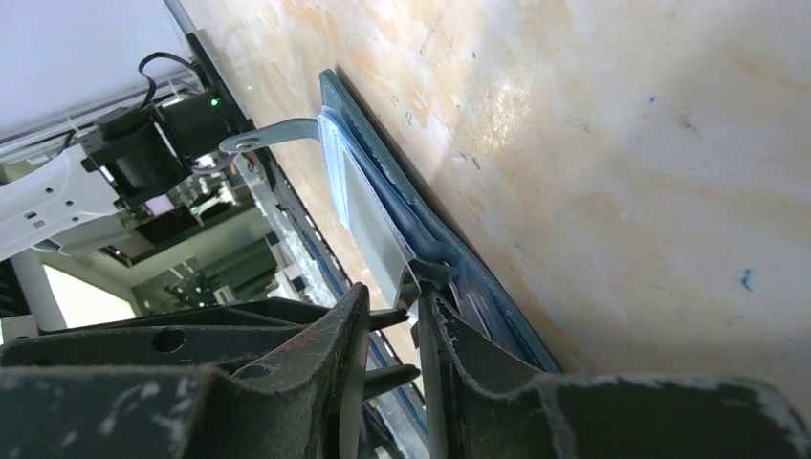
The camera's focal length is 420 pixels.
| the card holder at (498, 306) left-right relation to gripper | Right. |
